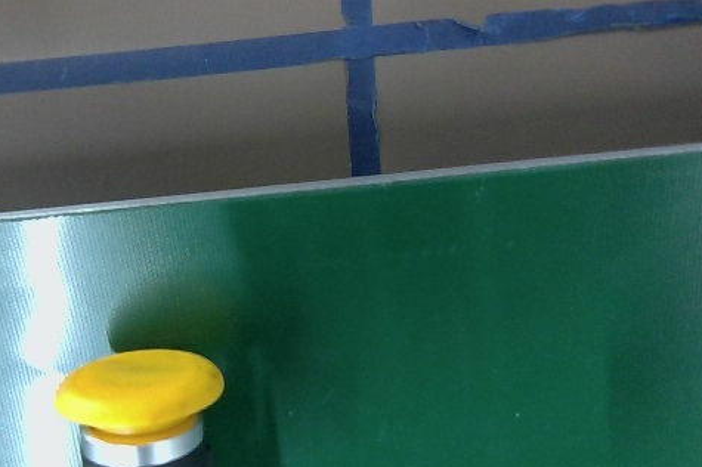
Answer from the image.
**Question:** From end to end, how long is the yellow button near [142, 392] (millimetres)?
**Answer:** 38 millimetres.

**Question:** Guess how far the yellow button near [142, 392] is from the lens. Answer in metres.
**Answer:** 0.159 metres.

